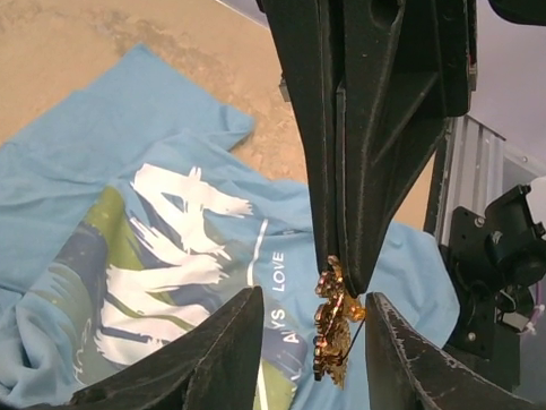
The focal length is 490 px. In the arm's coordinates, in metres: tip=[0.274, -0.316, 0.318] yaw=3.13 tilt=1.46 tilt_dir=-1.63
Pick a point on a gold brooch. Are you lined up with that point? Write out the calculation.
Gold brooch: pixel (336, 327)
Spot straight below the gripper: (313, 299)
Error right in the picture ~ 0.003 m
Error up in the picture ~ -0.012 m
Picture right, in the arm's axes = (cos(yaw), sin(yaw)) = (cos(3.13), sin(3.13)) = (-1.000, 0.012)
Picture up, in the arm's axes = (-sin(yaw), cos(yaw)) = (-0.012, -1.000)
Move = error right * picture right + error up * picture up = 0.003 * (-1.000, 0.012) + (-0.012) * (-0.012, -1.000) = (-0.003, 0.012) m
Goal = tip + move = (0.274, -0.316) + (-0.003, 0.012) = (0.271, -0.304) m
Length of the move = sqrt((-0.003)**2 + 0.012**2) = 0.012 m
Lined up (within 0.02 m)? 0.012 < 0.02, so yes
